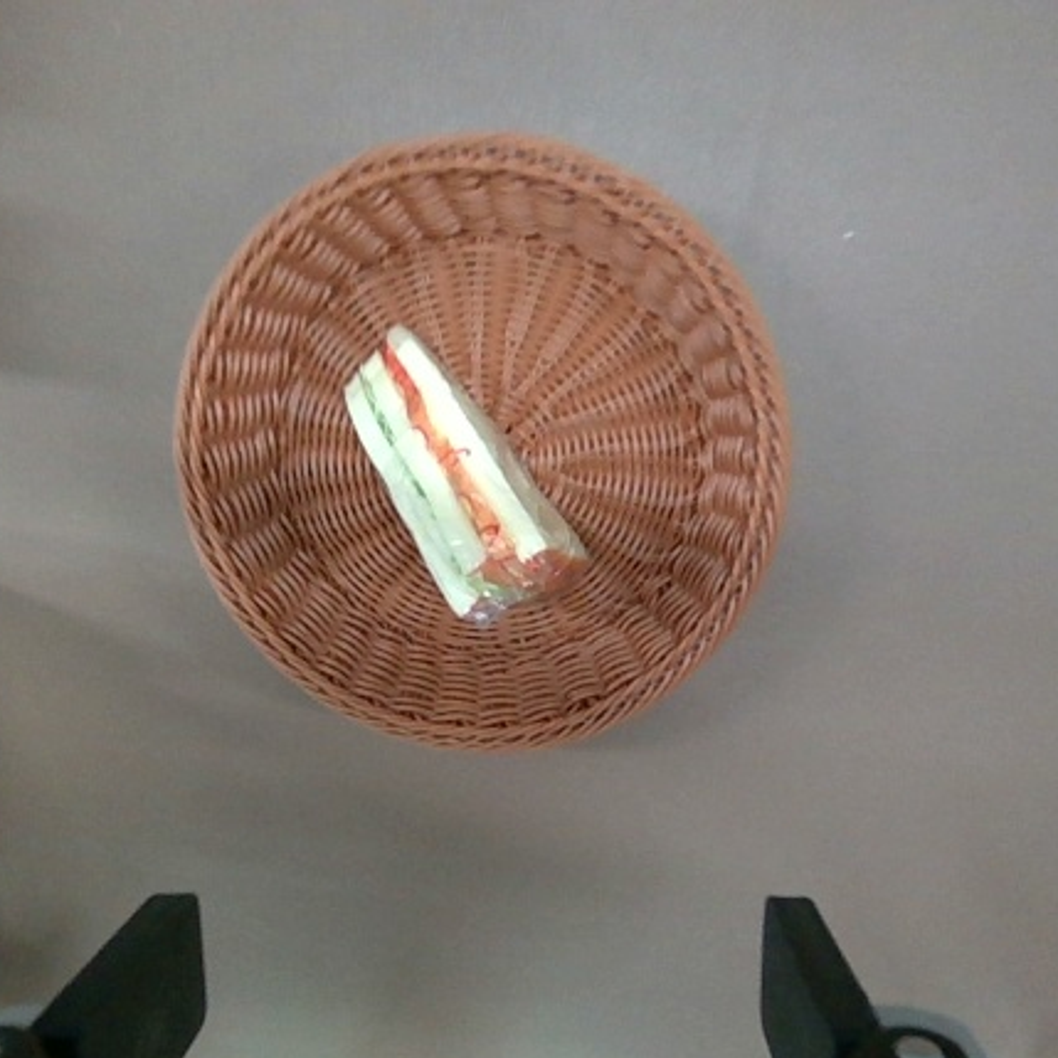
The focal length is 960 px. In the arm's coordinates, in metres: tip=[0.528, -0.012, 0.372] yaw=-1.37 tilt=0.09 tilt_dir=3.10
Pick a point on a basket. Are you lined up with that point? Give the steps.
Basket: pixel (270, 299)
Going straight down, the gripper lands at: (542, 571)
Gap right in the picture ≈ -0.131 m
Gap up in the picture ≈ 0.119 m
Picture right, in the arm's axes = (cos(yaw), sin(yaw)) = (cos(-1.37), sin(-1.37)) = (0.199, -0.980)
Picture up, in the arm's axes = (-sin(yaw), cos(yaw)) = (0.980, 0.199)
Move = gap right × picture right + gap up × picture up = -0.131 × (0.199, -0.980) + 0.119 × (0.980, 0.199) = (0.091, 0.152) m
Goal = tip + move = (0.528, -0.012) + (0.091, 0.152) = (0.619, 0.140) m
Distance to move = √(0.091² + 0.152²) = 0.177 m
Lined up (within 0.02 m)? 0.177 ≥ 0.02, so no
